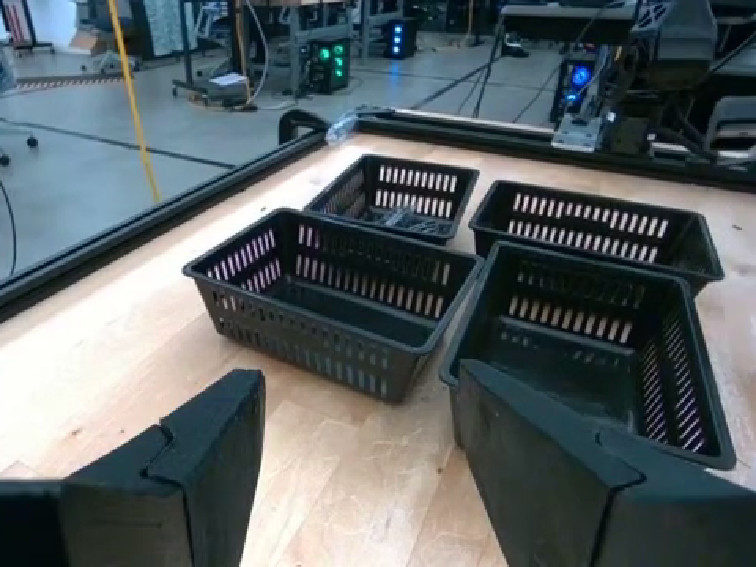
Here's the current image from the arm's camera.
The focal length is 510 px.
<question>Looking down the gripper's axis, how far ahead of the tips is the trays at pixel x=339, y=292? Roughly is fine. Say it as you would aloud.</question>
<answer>Twenty-six centimetres</answer>
